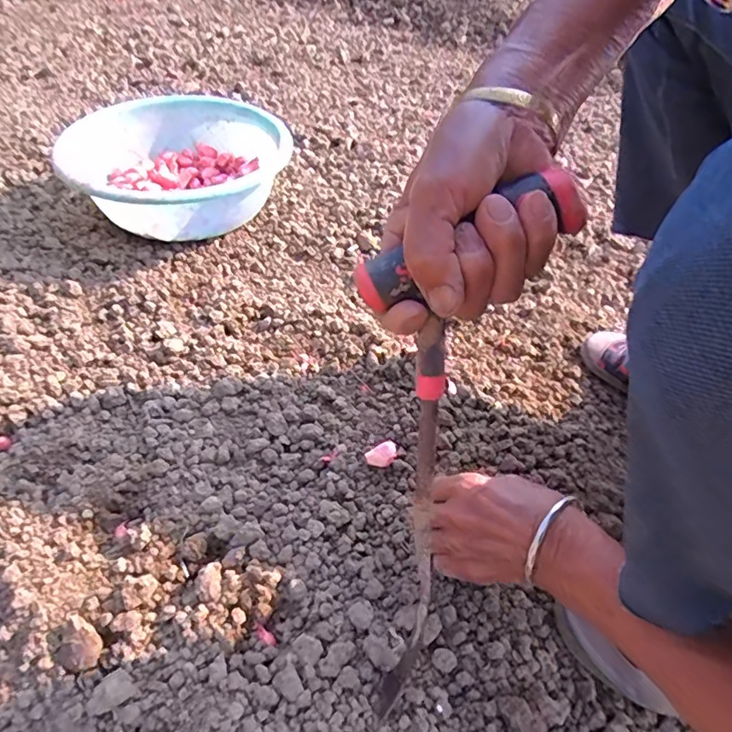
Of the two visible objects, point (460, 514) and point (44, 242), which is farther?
point (44, 242)

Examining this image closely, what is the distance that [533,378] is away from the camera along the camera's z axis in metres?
0.617

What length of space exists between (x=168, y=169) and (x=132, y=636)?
0.708 meters

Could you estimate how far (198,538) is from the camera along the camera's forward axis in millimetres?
428

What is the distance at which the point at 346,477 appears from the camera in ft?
1.602

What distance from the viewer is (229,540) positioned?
437 mm

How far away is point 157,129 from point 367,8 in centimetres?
137.9

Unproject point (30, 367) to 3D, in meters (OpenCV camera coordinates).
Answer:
(-0.366, 0.001, 0.569)

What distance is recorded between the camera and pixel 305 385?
0.572 m

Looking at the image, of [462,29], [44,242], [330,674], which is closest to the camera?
[330,674]

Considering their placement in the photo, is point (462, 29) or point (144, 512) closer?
point (144, 512)

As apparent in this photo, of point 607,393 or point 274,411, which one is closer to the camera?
point 274,411

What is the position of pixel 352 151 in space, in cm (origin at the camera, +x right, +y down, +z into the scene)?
(-2.6, -42.4, 103.1)

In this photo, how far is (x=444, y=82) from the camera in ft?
4.640

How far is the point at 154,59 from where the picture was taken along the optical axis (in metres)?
1.344

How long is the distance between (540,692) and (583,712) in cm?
3.2

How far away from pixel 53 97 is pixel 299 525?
1167mm

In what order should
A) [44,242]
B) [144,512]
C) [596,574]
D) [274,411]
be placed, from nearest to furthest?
[596,574] < [144,512] < [274,411] < [44,242]

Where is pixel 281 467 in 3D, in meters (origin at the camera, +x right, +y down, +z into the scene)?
(-0.081, 0.097, 0.498)

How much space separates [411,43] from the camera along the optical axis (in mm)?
1703

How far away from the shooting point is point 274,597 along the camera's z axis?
411 millimetres

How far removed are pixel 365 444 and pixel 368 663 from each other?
20.0 centimetres

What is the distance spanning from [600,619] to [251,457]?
32.4cm
